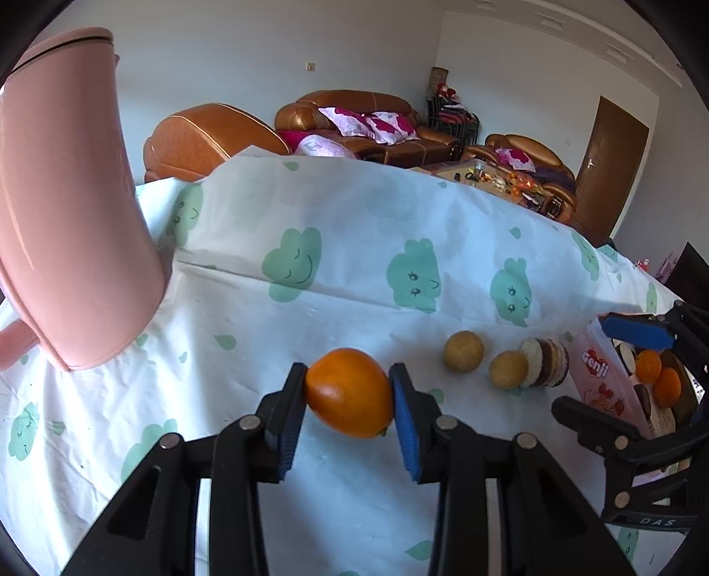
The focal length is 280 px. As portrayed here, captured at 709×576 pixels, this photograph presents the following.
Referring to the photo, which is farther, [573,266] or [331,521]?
[573,266]

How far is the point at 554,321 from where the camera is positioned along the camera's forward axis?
207 mm

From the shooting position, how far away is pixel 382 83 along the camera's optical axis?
269.7 centimetres

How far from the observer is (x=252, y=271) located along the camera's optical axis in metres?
0.20

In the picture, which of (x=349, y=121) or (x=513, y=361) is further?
(x=349, y=121)

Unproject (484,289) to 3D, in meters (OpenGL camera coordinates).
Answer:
(0.111, 0.000, -0.215)

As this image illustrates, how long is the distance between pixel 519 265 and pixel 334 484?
0.734 ft

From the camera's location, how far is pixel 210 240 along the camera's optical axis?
20.7cm

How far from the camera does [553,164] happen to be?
264.3 centimetres

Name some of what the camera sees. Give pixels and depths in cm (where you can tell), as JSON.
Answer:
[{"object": "pink tin box", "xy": [601, 381]}, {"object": "brown layered cake slice", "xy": [545, 356], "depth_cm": 13.9}, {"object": "tall pink kettle", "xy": [65, 211]}]

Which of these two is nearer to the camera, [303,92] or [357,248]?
[357,248]

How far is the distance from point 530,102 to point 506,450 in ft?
14.82

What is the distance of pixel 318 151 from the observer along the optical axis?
110.0 centimetres

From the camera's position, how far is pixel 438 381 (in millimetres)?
156

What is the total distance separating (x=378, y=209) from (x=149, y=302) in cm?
19.5

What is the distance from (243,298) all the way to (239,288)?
1.1 cm

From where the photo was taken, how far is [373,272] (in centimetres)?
21.0

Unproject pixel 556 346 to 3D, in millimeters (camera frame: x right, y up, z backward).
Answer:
(137, -37, -145)
